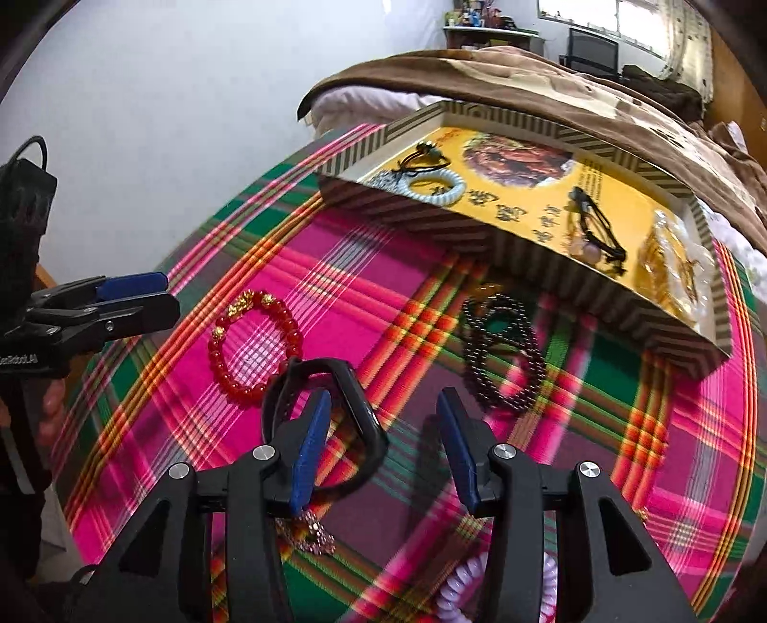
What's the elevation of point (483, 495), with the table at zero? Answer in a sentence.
It's 5.3cm up.
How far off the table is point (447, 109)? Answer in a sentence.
It's 2.1cm up.
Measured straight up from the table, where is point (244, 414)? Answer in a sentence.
It's 0.0cm up.
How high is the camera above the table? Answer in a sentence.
It's 13.6cm up.
